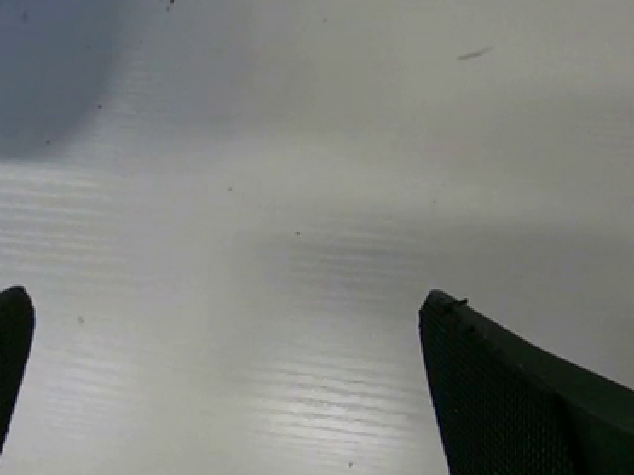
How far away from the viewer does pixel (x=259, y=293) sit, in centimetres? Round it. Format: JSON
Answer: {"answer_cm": 27}
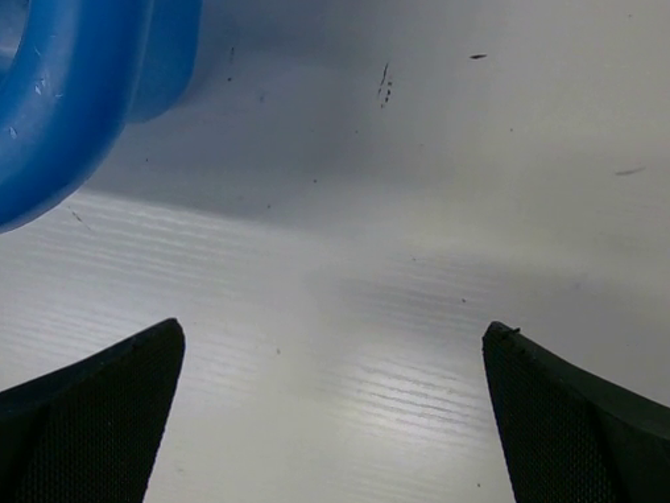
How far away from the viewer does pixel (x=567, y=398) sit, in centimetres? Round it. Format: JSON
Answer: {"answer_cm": 9}
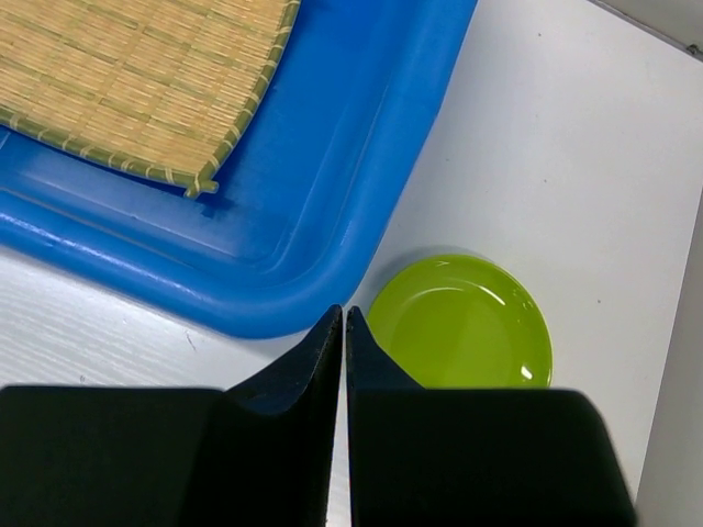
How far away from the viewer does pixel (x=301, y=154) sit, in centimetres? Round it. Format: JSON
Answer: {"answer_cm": 34}
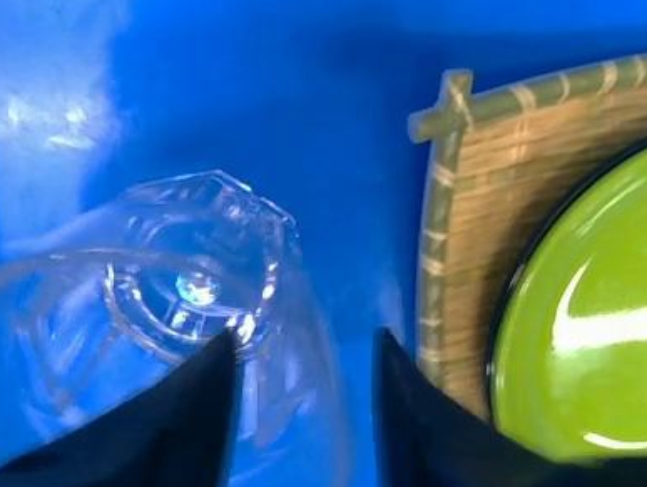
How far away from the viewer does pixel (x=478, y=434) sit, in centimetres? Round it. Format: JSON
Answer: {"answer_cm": 8}
